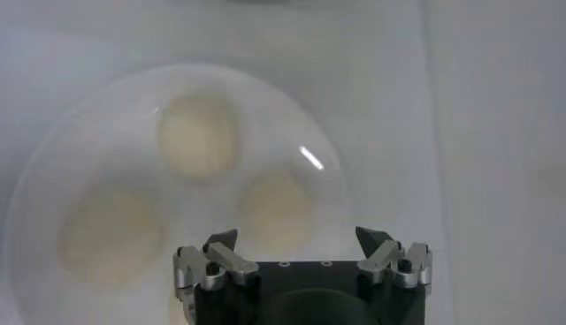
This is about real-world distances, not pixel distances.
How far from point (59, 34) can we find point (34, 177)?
0.136 m

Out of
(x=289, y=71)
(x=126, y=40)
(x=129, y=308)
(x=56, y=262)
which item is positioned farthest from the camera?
(x=289, y=71)

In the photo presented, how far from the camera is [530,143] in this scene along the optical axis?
0.516 metres

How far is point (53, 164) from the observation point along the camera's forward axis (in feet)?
0.782

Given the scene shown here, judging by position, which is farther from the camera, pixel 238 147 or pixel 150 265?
pixel 238 147

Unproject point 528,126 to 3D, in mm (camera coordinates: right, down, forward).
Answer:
(441, -75, 522)

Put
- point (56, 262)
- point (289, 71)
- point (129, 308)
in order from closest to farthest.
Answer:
point (56, 262) → point (129, 308) → point (289, 71)

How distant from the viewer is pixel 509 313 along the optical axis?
16.77 inches

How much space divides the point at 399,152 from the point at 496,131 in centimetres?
20.6

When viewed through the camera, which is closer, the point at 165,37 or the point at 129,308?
the point at 129,308

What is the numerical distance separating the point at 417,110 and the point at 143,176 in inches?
15.22

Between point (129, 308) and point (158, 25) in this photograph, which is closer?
point (129, 308)

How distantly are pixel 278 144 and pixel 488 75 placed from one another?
0.422 m

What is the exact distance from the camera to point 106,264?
0.829ft

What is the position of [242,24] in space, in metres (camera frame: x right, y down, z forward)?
(-0.050, -0.170, 0.343)

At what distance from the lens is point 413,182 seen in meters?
0.423

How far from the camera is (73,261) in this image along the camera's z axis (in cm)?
24.1

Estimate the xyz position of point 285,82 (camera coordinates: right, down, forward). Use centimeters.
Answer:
(0.0, -10.4, 35.6)

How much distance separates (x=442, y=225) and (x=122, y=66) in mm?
467

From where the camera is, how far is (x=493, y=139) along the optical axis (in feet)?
1.566

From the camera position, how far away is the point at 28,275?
224mm

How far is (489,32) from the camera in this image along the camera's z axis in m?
0.519

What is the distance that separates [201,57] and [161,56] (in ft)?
0.133
